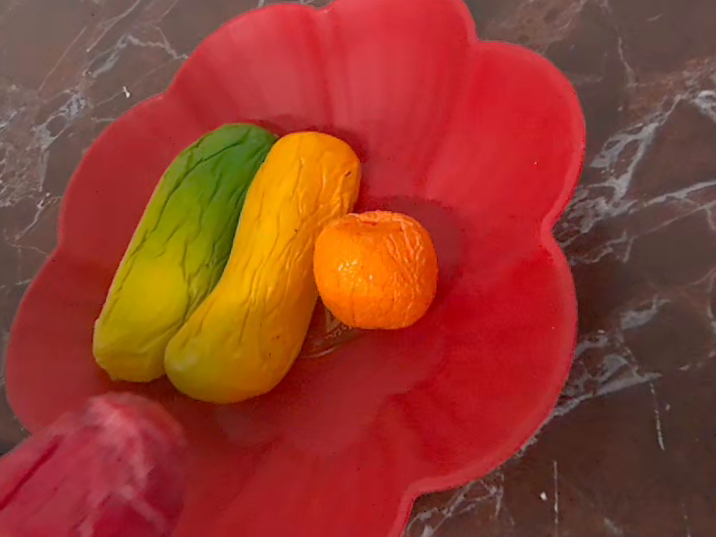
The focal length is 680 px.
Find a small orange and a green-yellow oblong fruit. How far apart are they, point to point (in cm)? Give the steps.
Small orange: at (377, 270), depth ≈ 24.7 cm
Green-yellow oblong fruit: at (183, 237), depth ≈ 29.5 cm
Difference across the image ≈ 8.4 cm
Depth difference = 29.5 - 24.7 = 4.8 cm
Distance = √(difference across the image² + depth difference²) = √(8.4² + 4.8²) = 9.7 cm
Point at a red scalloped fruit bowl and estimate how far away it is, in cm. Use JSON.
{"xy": [397, 416], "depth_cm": 25.9}
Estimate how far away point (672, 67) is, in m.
0.285
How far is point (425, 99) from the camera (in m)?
0.302
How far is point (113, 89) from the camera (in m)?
0.453
